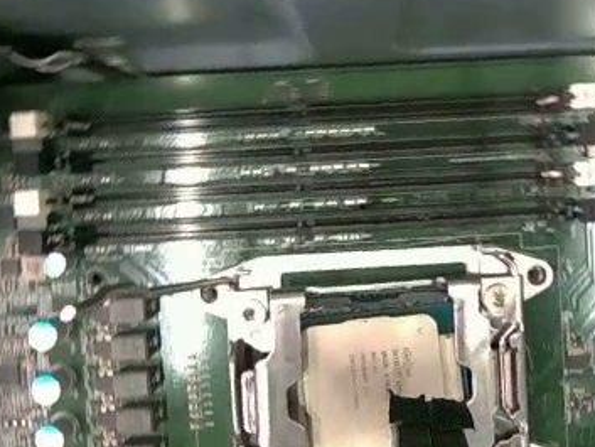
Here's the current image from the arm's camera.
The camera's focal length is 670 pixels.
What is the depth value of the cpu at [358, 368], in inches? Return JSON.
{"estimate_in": 7.5}
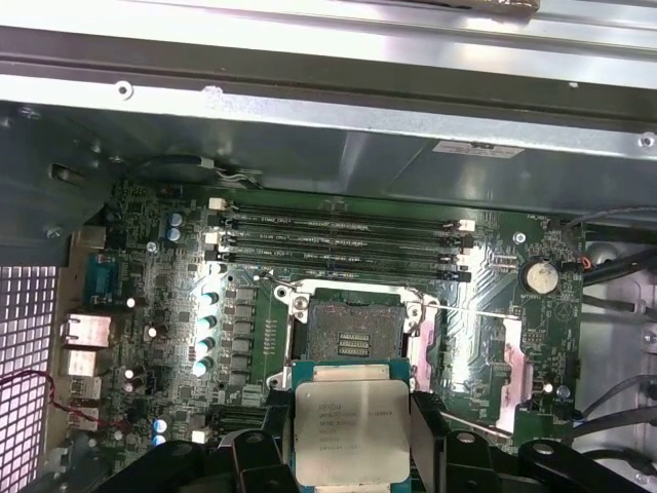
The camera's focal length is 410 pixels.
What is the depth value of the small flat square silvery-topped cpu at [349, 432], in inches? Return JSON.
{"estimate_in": 5.9}
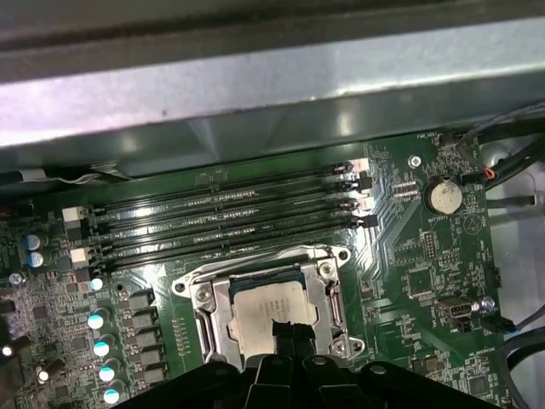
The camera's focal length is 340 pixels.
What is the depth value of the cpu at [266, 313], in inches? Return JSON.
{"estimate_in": 7.4}
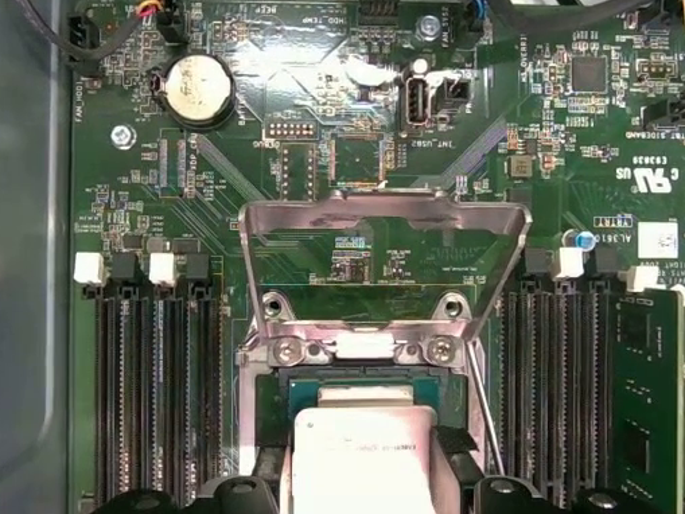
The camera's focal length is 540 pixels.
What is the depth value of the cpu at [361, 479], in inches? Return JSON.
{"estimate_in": 6.1}
